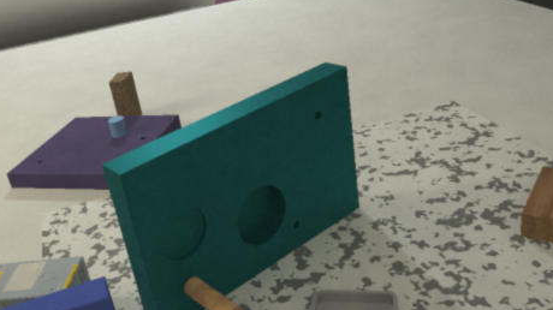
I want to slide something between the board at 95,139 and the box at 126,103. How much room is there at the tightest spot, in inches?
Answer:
0.3 inches
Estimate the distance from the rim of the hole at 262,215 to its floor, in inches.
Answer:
0.5 inches
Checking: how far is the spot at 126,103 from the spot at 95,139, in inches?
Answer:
3.0 inches
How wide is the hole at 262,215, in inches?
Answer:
1.8 inches
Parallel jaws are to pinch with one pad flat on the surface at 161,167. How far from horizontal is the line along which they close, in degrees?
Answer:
0°
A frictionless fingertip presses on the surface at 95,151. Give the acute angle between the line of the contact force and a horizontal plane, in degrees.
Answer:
90°
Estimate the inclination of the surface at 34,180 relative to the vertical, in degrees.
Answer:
1°
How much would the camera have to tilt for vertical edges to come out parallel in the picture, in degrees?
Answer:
27°
